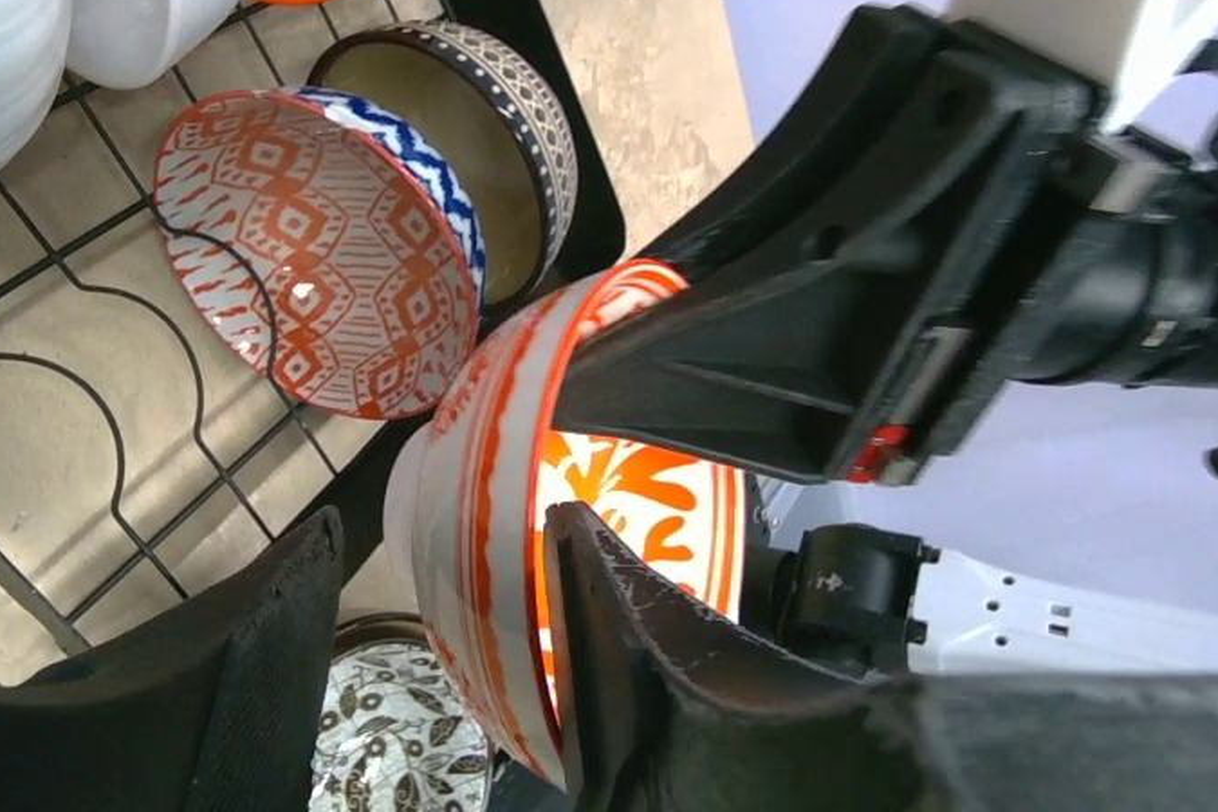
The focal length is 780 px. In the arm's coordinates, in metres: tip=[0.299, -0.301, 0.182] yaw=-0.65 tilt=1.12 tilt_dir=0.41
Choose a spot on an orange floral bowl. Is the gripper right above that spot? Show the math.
Orange floral bowl: pixel (488, 468)
Where the gripper would land: (456, 517)
Offset right in the picture ≈ -0.005 m (measured parallel to the ground, though from here the point appears right of the landing spot)
Offset up in the picture ≈ 0.010 m
Picture right, in the arm's axes = (cos(yaw), sin(yaw)) = (cos(-0.65), sin(-0.65)) = (0.796, -0.605)
Picture up, in the arm's axes = (-sin(yaw), cos(yaw)) = (0.605, 0.796)
Move = offset right × picture right + offset up × picture up = -0.005 × (0.796, -0.605) + 0.010 × (0.605, 0.796) = (0.002, 0.011) m
Goal = tip + move = (0.299, -0.301) + (0.002, 0.011) = (0.301, -0.290) m
Distance to move = √(0.002² + 0.011²) = 0.011 m
Lined up (within 0.02 m)? 0.011 < 0.02, so yes
